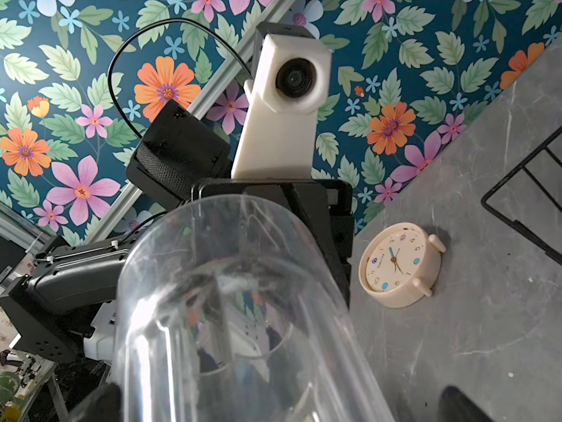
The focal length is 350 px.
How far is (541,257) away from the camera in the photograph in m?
0.41

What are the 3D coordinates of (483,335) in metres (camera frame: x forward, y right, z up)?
(0.406, 0.234, -0.135)

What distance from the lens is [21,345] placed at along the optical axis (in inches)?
16.14

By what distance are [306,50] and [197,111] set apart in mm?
499

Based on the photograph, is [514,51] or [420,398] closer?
[420,398]

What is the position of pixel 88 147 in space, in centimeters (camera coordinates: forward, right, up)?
(66.4, -37.5, 11.6)

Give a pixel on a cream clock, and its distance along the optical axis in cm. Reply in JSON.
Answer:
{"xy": [396, 263], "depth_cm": 53.6}

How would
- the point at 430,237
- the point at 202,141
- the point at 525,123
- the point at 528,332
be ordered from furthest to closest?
the point at 525,123
the point at 430,237
the point at 528,332
the point at 202,141

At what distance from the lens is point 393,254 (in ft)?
1.81

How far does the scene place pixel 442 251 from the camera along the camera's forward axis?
0.51m

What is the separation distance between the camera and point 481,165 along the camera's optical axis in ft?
1.85

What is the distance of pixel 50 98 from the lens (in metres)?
0.62

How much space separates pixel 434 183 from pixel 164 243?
606 millimetres

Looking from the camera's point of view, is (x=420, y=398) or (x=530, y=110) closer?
(x=420, y=398)

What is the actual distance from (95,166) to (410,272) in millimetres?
606

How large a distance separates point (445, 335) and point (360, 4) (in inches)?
20.83

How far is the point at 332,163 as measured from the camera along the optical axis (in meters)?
0.73

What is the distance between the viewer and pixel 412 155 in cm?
73.8
